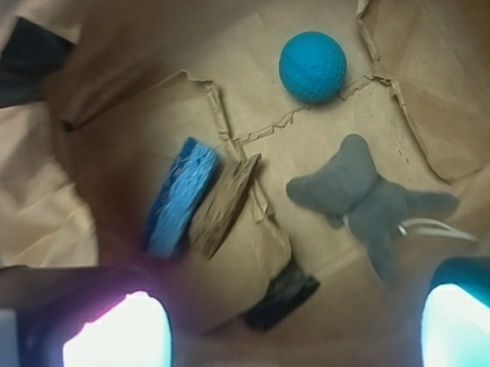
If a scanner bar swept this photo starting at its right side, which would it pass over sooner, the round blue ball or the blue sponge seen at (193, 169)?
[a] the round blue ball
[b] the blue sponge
a

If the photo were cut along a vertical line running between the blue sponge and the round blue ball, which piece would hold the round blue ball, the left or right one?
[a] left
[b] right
b

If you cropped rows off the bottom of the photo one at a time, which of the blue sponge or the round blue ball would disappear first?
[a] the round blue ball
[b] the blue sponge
b

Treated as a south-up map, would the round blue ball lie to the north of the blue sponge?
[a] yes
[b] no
b

